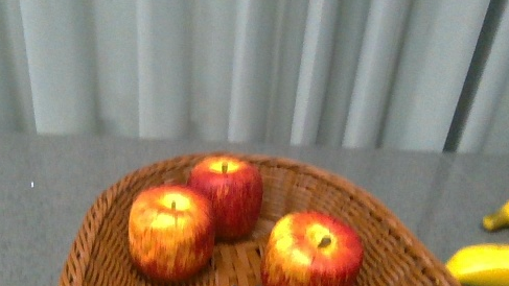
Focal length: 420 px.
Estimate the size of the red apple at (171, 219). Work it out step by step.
True span: about 7.5 cm
Opposite edges: (171, 185), (171, 281)
Apparent span = 281 - 185 = 96 px
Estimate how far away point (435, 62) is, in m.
0.599
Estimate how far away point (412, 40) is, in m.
0.605
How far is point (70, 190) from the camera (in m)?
0.495
